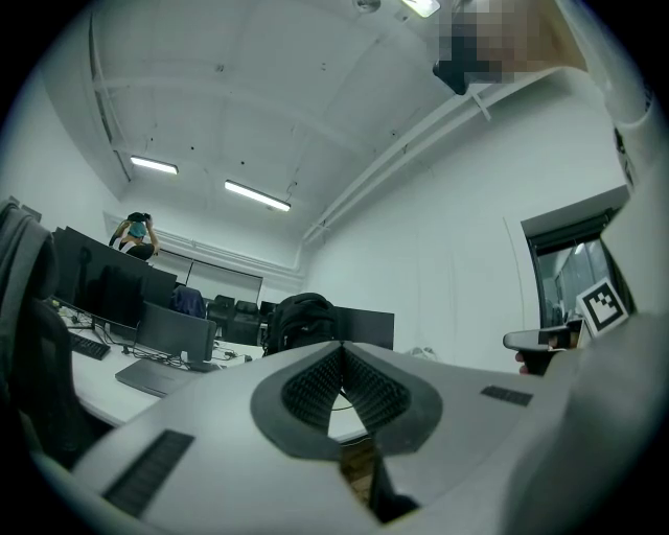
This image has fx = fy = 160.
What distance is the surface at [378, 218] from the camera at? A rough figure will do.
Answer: About 197 centimetres.
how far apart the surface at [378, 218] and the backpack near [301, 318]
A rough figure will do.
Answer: About 173 centimetres.
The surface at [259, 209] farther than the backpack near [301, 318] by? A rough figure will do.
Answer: About 256 centimetres.
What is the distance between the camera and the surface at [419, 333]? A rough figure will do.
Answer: About 114 centimetres.
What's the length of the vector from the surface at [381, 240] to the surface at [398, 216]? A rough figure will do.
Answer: About 35 centimetres.
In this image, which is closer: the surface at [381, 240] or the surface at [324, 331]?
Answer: The surface at [324, 331].
